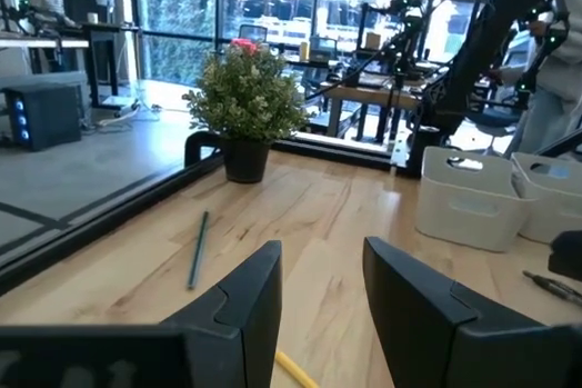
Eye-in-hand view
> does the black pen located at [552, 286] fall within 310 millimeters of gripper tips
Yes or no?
no
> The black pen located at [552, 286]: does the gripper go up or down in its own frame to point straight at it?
down
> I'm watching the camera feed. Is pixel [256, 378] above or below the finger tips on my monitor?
below
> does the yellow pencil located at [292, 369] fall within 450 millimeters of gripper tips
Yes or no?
yes
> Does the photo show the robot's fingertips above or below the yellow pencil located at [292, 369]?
above
